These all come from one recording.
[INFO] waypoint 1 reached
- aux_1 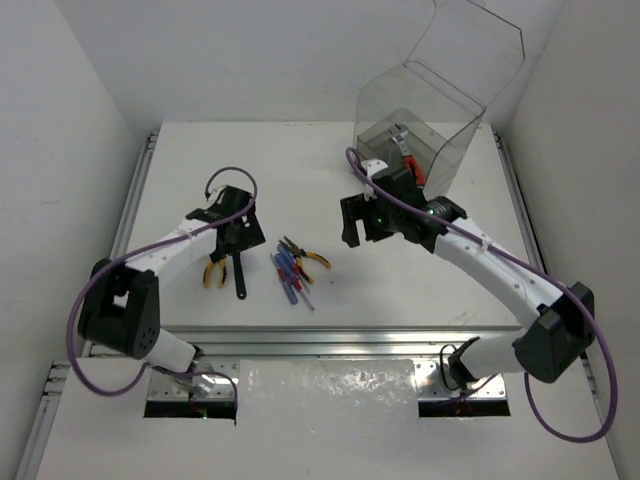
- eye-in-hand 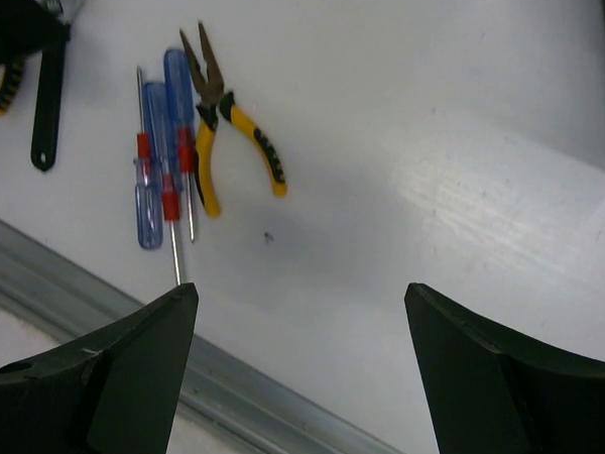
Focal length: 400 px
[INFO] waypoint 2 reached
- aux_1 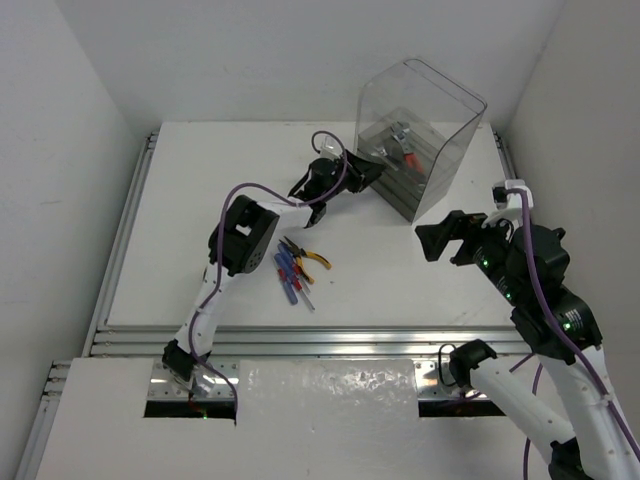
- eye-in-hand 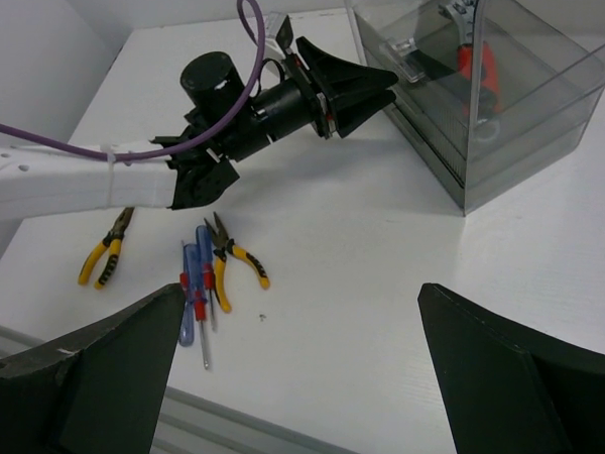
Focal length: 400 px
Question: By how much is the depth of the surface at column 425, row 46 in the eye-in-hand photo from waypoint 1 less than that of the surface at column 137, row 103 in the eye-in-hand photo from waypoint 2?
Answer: 495 mm

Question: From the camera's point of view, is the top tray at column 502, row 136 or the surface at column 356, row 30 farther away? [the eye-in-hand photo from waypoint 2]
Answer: The surface at column 356, row 30

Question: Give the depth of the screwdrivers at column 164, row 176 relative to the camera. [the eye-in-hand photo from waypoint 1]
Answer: About 338 mm

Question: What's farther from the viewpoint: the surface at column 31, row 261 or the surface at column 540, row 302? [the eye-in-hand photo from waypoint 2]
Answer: The surface at column 31, row 261

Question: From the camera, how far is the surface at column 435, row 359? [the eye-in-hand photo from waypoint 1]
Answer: About 117 mm

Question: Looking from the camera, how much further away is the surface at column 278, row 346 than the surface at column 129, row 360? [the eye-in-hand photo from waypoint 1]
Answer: About 260 mm

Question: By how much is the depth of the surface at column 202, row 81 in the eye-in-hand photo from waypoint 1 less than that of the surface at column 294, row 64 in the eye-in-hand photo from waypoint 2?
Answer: 119 mm

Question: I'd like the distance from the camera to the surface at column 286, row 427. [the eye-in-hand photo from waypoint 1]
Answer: About 360 mm

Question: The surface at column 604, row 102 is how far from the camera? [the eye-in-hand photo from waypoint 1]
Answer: About 283 mm

